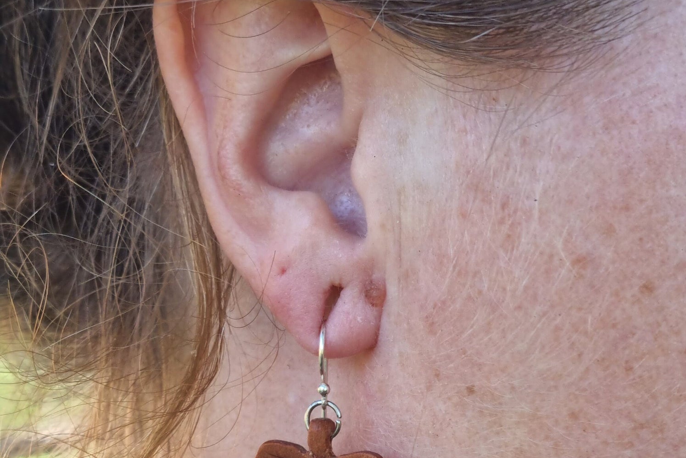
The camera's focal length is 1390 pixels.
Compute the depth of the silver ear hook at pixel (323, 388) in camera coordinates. about 0.21m
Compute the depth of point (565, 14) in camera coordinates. about 0.19m
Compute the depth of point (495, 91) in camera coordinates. about 0.20m
